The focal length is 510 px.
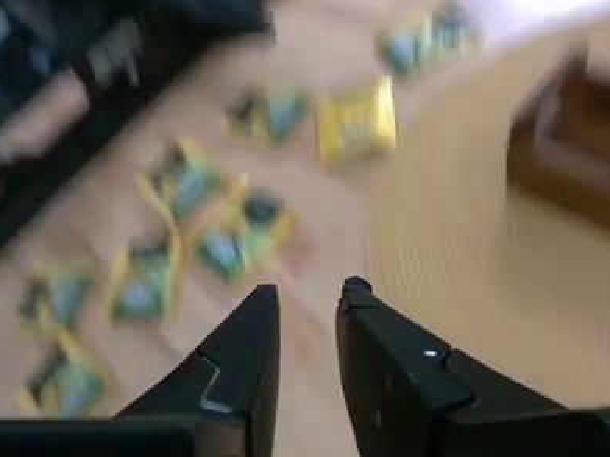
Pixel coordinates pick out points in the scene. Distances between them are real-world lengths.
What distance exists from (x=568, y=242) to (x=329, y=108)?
21.9 cm

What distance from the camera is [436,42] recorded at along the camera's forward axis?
445mm

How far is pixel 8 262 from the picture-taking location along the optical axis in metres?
0.49

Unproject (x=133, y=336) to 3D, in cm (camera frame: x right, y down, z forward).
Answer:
(-13.6, 8.5, 39.3)

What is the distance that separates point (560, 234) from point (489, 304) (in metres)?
0.07

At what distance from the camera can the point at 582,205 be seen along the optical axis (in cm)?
31.4

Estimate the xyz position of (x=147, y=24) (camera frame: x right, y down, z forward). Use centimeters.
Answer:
(-10.7, -13.8, 33.6)

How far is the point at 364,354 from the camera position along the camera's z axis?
86mm

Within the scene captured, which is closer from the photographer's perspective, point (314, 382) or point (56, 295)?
point (314, 382)

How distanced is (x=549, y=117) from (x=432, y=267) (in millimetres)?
118

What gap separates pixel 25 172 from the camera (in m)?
0.53

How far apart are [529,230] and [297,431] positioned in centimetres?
19.8

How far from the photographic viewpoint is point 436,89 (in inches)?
16.63

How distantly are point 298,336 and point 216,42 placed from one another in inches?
8.43

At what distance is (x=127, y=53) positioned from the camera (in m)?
0.34

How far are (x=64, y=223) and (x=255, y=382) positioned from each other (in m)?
0.49

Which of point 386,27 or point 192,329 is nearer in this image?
point 192,329

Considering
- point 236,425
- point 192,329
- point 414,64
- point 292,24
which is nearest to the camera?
point 236,425

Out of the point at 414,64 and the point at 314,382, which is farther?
the point at 414,64

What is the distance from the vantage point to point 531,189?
1.106ft

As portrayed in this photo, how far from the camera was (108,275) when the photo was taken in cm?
43.5

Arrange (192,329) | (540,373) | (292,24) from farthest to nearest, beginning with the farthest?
(292,24), (192,329), (540,373)

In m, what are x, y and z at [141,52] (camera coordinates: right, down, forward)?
(-0.117, -0.125, 0.353)
